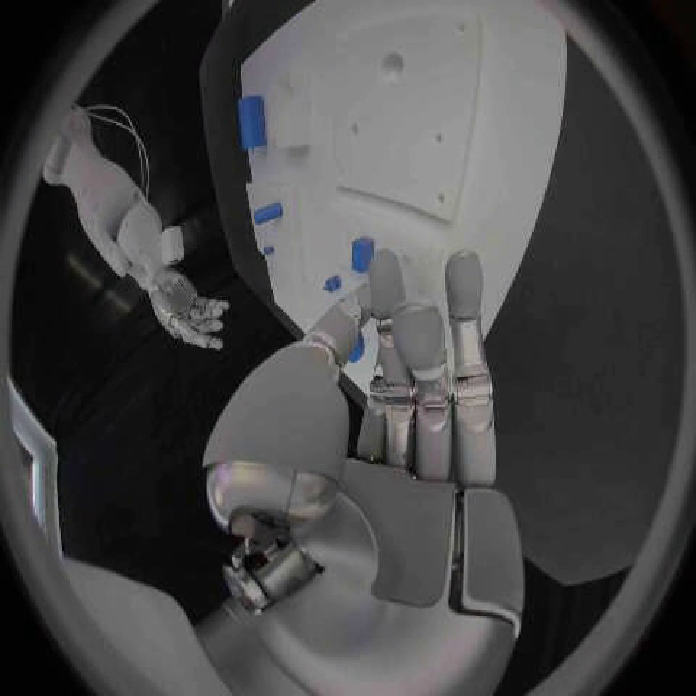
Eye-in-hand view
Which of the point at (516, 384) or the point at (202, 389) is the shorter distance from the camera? the point at (516, 384)
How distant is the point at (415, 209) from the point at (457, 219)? 33 mm
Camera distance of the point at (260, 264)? 417 mm
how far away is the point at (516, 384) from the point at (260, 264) 490 mm
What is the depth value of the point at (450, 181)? 96 mm
